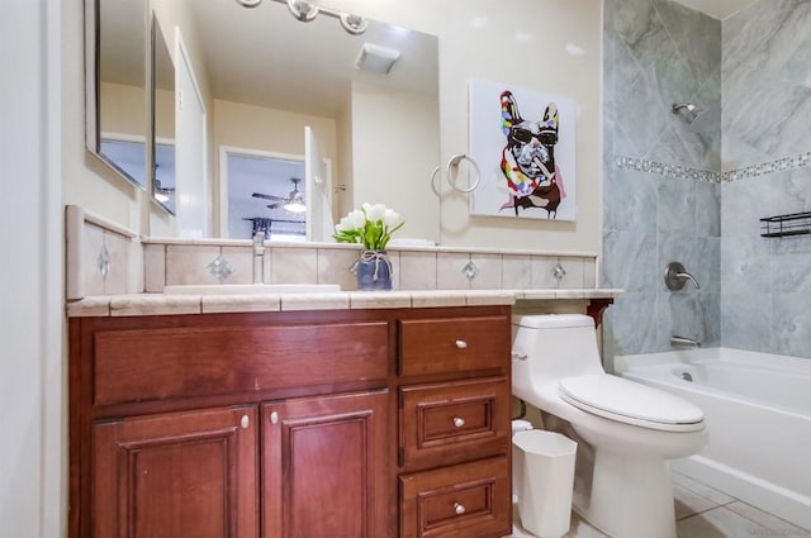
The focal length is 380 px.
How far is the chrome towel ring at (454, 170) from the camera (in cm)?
182.5
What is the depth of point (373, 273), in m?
1.47
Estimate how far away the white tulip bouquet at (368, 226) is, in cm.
155.9
